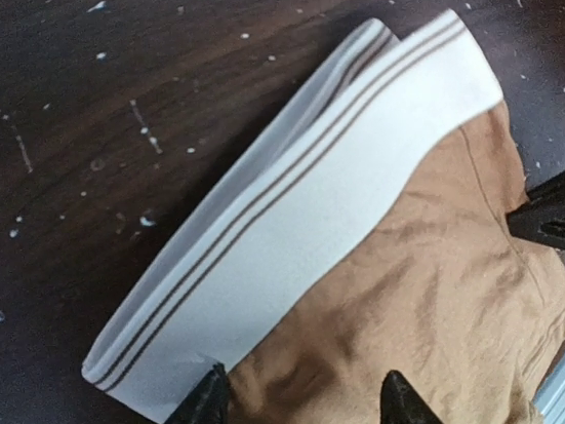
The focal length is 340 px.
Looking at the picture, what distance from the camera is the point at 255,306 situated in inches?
3.98

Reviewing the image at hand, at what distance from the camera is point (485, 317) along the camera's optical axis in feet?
0.448

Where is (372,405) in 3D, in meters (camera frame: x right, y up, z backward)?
(0.033, -0.073, -0.113)

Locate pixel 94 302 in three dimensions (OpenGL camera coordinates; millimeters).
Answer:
(-56, -27, -90)

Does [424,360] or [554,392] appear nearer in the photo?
[424,360]

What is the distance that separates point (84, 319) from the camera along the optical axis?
8.9cm

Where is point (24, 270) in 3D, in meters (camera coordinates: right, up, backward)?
(-0.077, -0.017, -0.082)

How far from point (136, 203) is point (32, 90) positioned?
0.049 metres

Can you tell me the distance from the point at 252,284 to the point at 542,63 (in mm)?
214

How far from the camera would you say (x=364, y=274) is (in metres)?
0.114

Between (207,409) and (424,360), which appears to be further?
(424,360)

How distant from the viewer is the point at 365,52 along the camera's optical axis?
0.110 m

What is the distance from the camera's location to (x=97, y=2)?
0.085 m

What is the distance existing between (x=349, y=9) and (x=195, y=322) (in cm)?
12.0

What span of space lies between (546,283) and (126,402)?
0.684 ft

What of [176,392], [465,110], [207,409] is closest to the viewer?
[207,409]

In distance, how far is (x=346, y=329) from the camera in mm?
111

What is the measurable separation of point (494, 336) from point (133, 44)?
19.3cm

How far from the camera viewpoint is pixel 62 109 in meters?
0.085

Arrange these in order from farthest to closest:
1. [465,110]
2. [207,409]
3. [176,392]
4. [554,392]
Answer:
[554,392]
[465,110]
[176,392]
[207,409]

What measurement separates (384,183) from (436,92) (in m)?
0.040

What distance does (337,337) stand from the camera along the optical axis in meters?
0.110

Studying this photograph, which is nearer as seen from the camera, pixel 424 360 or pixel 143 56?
pixel 143 56
